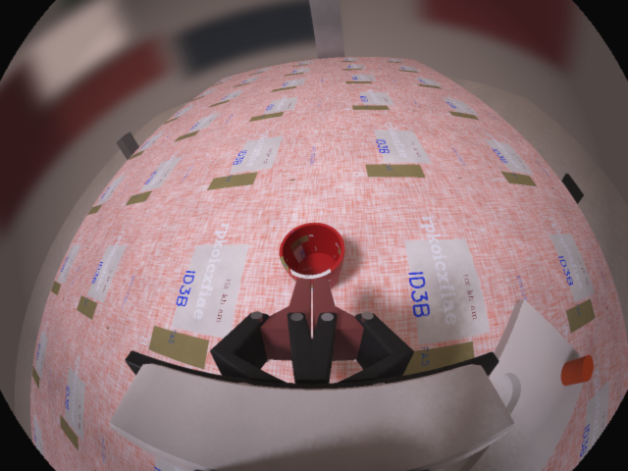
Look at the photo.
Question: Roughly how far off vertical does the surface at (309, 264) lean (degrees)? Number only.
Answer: 90

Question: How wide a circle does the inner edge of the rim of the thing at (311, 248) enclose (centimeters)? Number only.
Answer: 4.6

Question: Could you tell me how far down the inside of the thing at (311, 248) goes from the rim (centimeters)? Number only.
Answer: 3.9

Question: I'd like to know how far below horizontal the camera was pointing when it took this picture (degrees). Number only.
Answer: 53

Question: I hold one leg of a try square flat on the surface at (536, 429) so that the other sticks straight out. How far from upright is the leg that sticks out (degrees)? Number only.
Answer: 0

